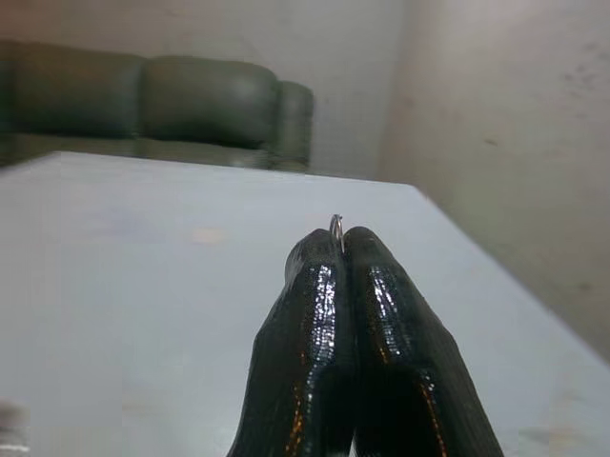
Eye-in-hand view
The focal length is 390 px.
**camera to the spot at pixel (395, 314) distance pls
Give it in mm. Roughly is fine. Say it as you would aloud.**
sixty-five millimetres

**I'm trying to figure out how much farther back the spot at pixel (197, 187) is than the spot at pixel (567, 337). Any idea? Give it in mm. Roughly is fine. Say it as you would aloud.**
four hundred forty millimetres

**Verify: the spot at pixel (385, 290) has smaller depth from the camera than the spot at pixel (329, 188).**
yes

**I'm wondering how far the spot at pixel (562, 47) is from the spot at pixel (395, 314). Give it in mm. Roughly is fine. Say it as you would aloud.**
nine hundred sixty-one millimetres

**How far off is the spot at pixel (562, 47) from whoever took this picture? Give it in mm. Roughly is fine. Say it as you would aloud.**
seven hundred eighty-seven millimetres

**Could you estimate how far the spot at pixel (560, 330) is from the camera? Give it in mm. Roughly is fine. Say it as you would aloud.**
three hundred seventy-two millimetres

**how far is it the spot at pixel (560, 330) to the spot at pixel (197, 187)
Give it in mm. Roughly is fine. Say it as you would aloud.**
six hundred sixty-three millimetres

